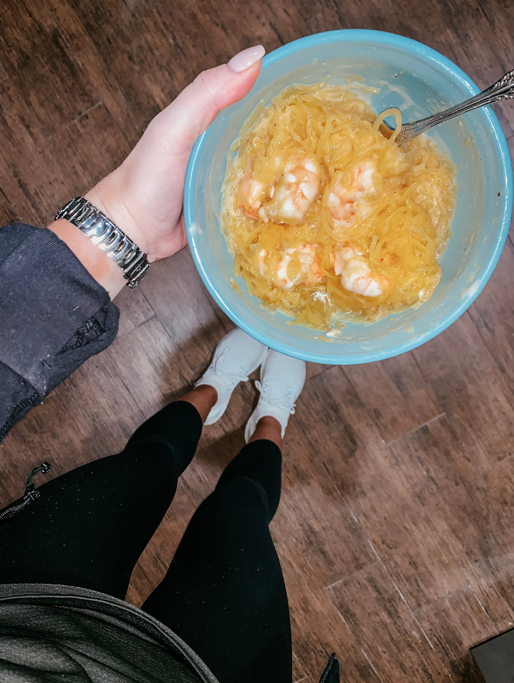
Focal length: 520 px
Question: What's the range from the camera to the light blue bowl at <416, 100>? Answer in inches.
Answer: 11.0in

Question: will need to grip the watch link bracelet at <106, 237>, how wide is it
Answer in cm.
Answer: 1.5cm

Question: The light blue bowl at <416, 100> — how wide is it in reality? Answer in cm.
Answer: 17.6cm

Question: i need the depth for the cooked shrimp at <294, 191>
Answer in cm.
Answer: 27.6cm

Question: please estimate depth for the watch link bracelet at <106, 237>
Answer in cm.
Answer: 28.0cm

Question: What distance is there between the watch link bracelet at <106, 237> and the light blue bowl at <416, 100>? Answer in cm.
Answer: 18.3cm

